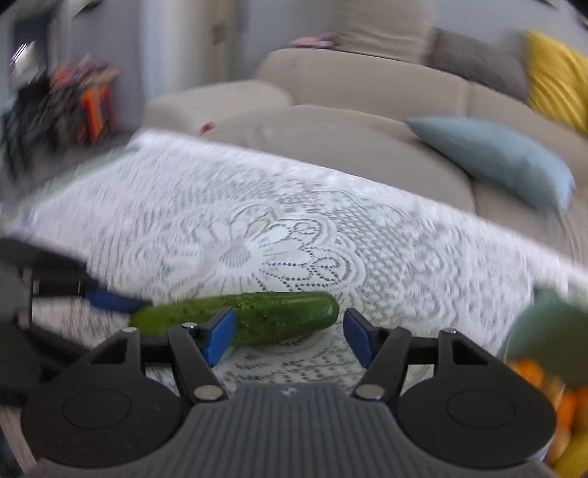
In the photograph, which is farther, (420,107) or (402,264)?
(420,107)

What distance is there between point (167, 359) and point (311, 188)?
1.172 ft

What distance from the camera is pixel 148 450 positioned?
34 millimetres

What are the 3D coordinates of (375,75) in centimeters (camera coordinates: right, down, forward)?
(36.0, -72.1, 95.3)

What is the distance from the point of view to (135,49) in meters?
1.583

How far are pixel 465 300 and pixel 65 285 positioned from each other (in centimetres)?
34.7

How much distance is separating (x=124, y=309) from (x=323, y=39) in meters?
1.412

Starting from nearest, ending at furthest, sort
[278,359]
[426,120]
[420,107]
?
[278,359] → [426,120] → [420,107]

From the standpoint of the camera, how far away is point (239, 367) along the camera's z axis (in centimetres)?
18.5

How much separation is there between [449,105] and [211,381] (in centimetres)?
119.2

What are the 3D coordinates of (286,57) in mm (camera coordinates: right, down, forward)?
(-17, -910, 1092)

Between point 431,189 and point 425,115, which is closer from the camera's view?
point 431,189

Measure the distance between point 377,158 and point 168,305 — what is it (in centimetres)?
50.0

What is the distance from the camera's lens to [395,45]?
892mm

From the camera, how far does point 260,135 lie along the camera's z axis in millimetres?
636

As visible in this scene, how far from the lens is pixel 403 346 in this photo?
0.263ft

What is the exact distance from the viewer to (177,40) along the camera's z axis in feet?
5.957

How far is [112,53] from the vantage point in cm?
166.9

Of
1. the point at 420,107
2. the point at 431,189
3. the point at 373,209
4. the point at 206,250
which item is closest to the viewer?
the point at 206,250

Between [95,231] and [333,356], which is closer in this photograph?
[333,356]

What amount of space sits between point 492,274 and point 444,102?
926 millimetres

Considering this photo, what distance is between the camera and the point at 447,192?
46.5 cm

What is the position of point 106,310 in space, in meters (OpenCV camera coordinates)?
(-0.129, 0.044, 0.159)
